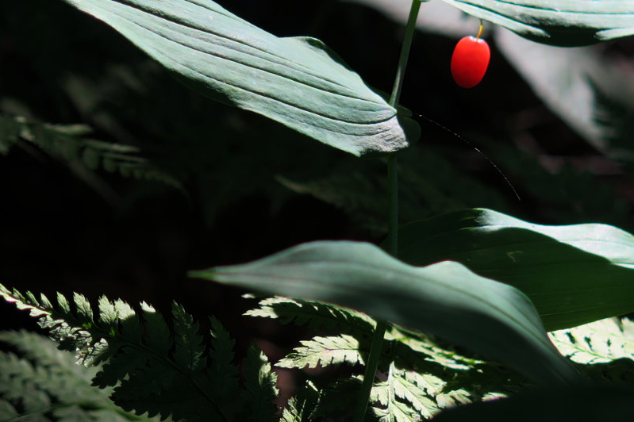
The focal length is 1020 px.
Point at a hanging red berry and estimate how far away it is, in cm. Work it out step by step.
Position in the image: (470, 60)
Opposite edges: (463, 86), (482, 25)
Size in the image = √((482 - 463)² + (86 - 25)²) = 64 px
True size ≈ 1.4 cm
Distance = focal length × true size / size in the image = 1020 × 1.4 / 64 = 22.3 cm
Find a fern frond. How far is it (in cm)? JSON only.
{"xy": [174, 384], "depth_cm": 21.3}
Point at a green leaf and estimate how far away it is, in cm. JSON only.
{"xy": [223, 51], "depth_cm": 19.6}
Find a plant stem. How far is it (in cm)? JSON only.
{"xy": [364, 388], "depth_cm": 20.9}
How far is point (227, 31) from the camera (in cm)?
20.0
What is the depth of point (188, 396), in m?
0.213
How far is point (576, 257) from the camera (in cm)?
20.6
